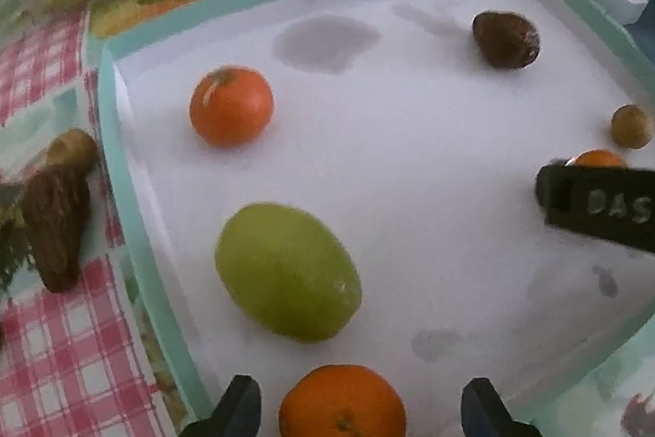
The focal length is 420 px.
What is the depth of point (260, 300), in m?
0.121
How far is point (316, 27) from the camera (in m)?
0.202
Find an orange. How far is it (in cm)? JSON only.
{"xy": [344, 419], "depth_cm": 11.1}
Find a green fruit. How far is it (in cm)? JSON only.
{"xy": [287, 272], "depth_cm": 11.9}
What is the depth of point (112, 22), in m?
0.203
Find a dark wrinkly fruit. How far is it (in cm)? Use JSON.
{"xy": [509, 40], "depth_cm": 18.0}
